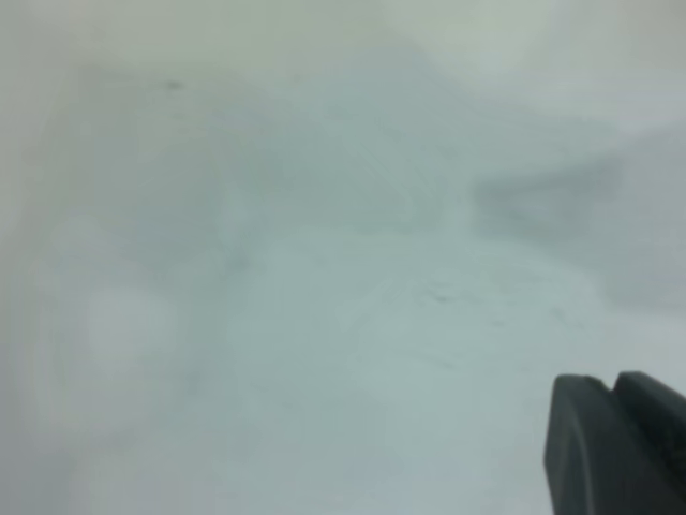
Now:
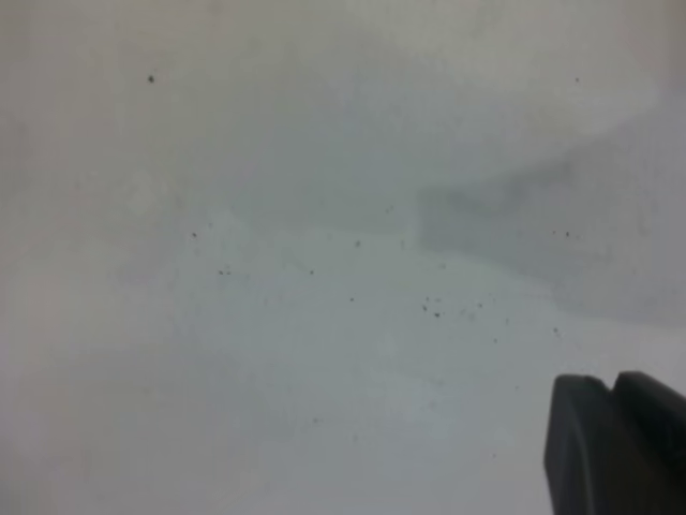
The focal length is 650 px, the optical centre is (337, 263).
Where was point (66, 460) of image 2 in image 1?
[106, 444]
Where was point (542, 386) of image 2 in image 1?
[547, 367]
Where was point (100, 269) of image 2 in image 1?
[127, 263]
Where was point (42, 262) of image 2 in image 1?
[76, 257]
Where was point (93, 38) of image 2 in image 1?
[111, 47]
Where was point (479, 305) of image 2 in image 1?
[480, 287]
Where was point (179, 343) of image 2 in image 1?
[201, 331]
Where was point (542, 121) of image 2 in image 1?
[531, 104]
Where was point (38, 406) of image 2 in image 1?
[78, 393]
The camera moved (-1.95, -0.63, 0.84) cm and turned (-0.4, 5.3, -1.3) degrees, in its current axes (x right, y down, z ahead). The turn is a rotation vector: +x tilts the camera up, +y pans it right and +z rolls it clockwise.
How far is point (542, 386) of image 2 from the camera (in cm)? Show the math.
In image 1: (547, 367)
Lens distortion: small
Without the rotation = (547, 367) rotated by (0.4, -5.3, 1.3) degrees = (480, 364)
Disparity in x = 480 − 542 = -62 px
Pixels from centre = 480 − 337 = 143 px
Depth = (focal length × move right − pixels from centre × move ahead) ÷ disparity = (650 × (-1.95) − 143 × 0.84) ÷ (-62) = (-1267.5 − 120.12) ÷ (-62) = -1387.62 ÷ (-62) = 22.4 cm
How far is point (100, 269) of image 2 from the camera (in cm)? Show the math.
In image 1: (127, 263)
Lens distortion: small
Without the rotation = (127, 263) rotated by (0.4, -5.3, 1.3) degrees = (58, 253)
Disparity in x = 58 − 100 = -42 px
Pixels from centre = 58 − 337 = -279 px
Depth = (focal length × move right − pixels from centre × move ahead) ÷ disparity = (650 × (-1.95) − (-279) × 0.84) ÷ (-42) = (-1267.5 − (-234.36)) ÷ (-42) = -1033.14 ÷ (-42) = 24.6 cm
